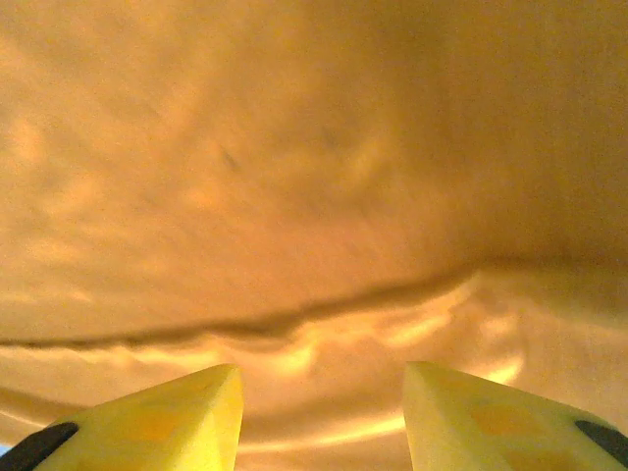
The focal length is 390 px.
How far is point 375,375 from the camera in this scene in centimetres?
13.9

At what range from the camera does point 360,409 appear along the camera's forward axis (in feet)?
0.492

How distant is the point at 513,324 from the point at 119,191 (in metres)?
0.138

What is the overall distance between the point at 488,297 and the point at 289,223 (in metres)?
0.062

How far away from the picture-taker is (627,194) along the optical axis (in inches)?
3.40

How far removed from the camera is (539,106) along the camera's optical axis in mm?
85

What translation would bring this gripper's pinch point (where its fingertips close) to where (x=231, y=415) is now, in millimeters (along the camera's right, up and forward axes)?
(-20, -4, -9)

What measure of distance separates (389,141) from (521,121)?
3.0 cm

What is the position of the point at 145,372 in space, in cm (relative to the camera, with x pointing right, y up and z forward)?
(-8.2, -6.5, 18.9)

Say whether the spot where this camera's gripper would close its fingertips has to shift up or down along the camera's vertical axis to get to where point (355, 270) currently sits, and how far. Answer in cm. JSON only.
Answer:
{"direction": "up", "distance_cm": 2.5}

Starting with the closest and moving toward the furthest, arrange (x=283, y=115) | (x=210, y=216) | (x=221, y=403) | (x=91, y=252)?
(x=221, y=403) < (x=283, y=115) < (x=210, y=216) < (x=91, y=252)

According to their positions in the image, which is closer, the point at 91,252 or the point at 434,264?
the point at 434,264

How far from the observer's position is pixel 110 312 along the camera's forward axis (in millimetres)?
178

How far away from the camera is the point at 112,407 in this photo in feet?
0.228

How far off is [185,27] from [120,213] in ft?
0.241

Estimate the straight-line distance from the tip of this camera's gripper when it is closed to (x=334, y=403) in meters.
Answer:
0.068

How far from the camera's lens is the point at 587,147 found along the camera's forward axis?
0.279 feet

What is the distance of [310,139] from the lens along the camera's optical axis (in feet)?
0.348

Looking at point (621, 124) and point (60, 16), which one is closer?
point (621, 124)

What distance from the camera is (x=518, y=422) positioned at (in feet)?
0.217

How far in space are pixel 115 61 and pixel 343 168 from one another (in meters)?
0.076

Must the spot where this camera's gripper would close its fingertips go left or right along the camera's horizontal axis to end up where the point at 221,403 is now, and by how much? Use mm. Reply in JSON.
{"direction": "left", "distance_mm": 20}

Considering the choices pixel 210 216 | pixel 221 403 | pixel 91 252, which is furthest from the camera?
pixel 91 252

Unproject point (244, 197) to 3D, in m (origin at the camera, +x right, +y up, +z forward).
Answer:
(-0.022, 0.013, 0.123)

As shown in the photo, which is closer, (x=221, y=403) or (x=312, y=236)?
(x=221, y=403)

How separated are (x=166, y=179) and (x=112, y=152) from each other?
0.071ft

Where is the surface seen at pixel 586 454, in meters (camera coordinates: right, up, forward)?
(0.039, -0.030, 0.054)
